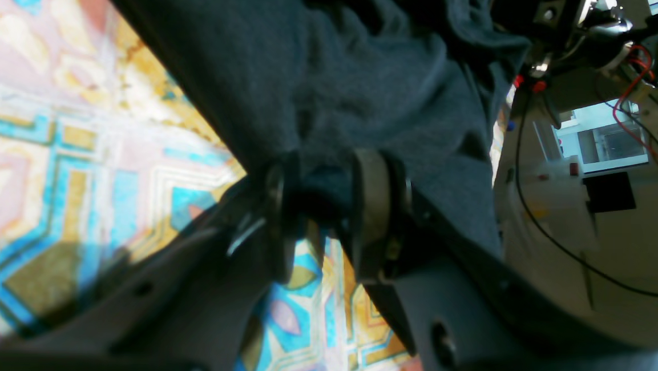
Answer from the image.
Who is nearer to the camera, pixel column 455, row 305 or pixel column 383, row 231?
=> pixel column 455, row 305
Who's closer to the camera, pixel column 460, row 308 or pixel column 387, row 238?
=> pixel column 460, row 308
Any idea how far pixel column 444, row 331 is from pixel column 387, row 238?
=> 2.8 centimetres
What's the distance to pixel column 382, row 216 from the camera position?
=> 8.8 centimetres
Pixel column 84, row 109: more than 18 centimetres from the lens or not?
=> no
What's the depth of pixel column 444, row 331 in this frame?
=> 7.3 centimetres
